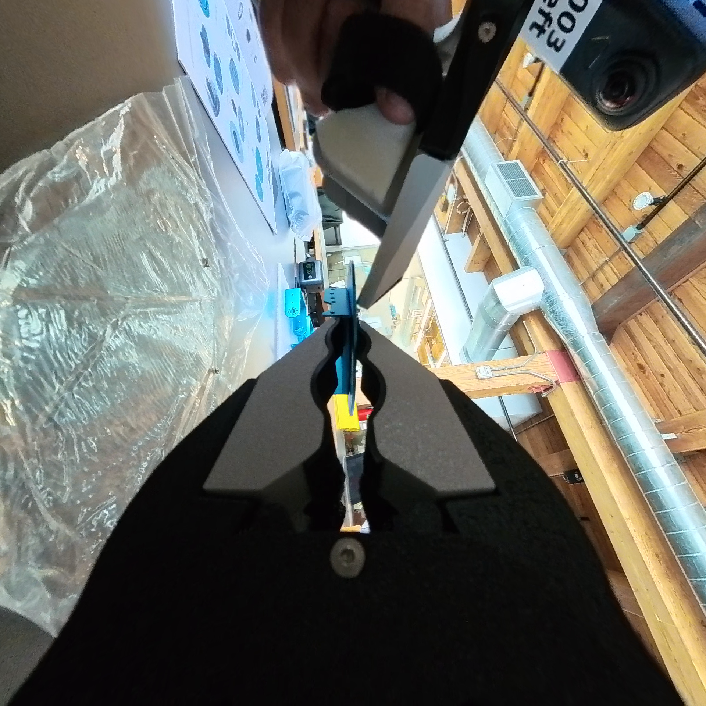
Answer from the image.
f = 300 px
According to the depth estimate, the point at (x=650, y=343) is 2544 mm from the camera.
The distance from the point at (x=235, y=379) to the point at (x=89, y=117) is 177 mm.
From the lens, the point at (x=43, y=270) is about 102 mm away.
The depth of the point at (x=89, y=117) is 131 mm.
